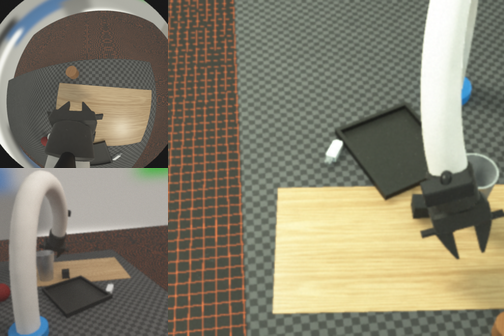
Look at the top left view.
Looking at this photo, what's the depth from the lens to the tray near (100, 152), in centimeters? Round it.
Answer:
15
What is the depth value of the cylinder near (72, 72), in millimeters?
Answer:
223
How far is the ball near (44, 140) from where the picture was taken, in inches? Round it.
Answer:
7
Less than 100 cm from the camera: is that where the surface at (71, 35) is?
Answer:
nope
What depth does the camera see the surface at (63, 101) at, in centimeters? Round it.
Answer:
24
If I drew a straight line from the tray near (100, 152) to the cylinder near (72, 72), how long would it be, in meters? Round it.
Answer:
0.35
